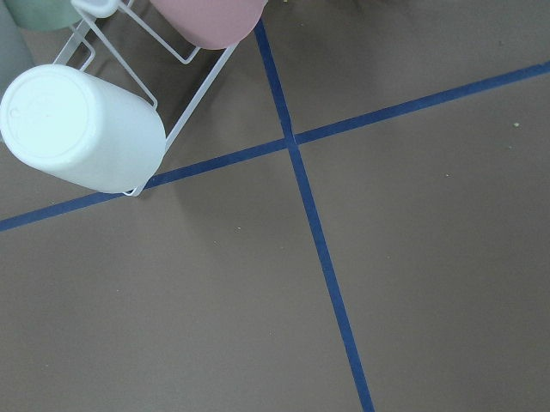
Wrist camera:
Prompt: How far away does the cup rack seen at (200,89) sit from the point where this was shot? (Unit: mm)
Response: approx. 362 mm

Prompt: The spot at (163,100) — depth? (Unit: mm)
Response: approx. 375 mm

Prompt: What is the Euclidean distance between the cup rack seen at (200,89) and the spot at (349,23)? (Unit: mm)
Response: approx. 149 mm

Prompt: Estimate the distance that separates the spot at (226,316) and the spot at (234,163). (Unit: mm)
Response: approx. 142 mm

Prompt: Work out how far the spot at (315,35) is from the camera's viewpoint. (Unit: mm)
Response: approx. 369 mm

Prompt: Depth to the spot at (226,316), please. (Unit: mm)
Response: approx. 370 mm

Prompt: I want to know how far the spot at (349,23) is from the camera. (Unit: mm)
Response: approx. 367 mm

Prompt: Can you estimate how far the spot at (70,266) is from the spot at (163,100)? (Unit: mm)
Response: approx. 180 mm

